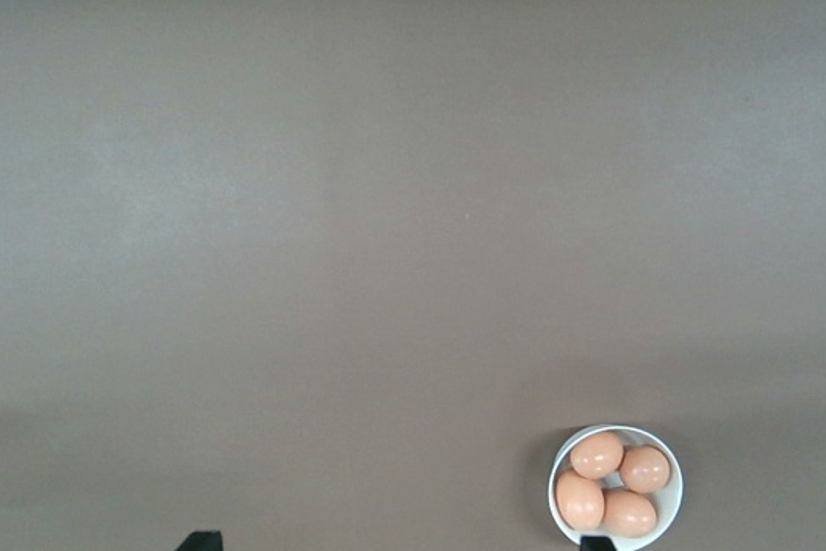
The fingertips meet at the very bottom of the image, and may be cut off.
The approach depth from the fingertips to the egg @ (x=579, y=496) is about 13.8 in.
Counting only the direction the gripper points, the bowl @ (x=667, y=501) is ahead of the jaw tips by 13.8 in.
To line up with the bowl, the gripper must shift right.
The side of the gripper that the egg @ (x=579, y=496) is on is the right.
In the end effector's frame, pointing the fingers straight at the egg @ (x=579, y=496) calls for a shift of 5.1 in right and 5.1 in down.
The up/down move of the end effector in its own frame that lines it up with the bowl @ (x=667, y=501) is 5.3 in down.
